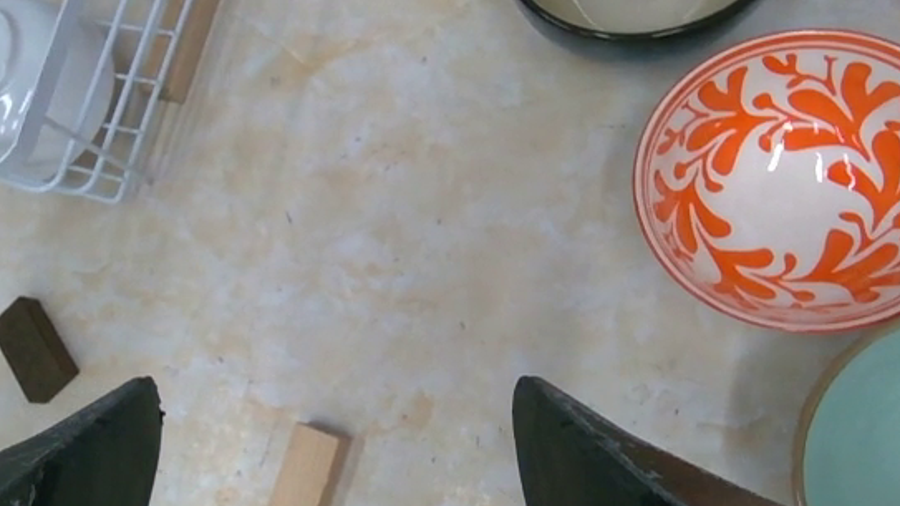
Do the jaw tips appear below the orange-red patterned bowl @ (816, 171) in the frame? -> Yes
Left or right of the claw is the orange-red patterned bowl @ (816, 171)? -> Right
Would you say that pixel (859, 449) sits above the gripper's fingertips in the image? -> No
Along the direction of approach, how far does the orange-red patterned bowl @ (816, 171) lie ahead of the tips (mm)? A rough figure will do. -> Approx. 147 millimeters
